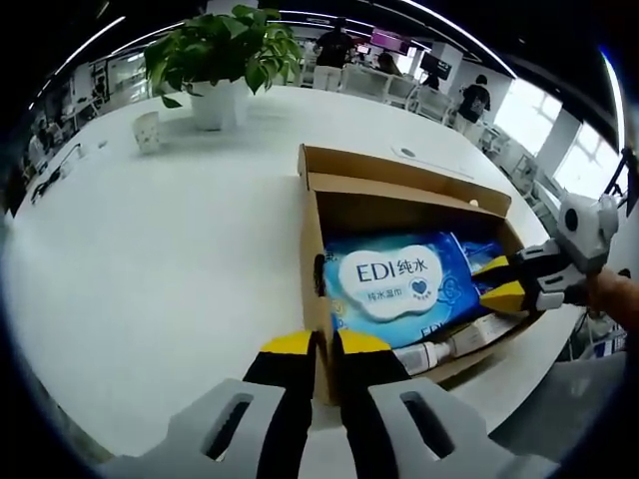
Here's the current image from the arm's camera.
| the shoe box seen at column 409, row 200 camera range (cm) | 19.0 |
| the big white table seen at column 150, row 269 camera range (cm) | 17.8 |
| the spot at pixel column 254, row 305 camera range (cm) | 18.8 |
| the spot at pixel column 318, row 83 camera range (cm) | 219.2 |
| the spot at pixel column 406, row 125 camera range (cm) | 68.5 |
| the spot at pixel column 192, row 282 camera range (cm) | 18.5 |
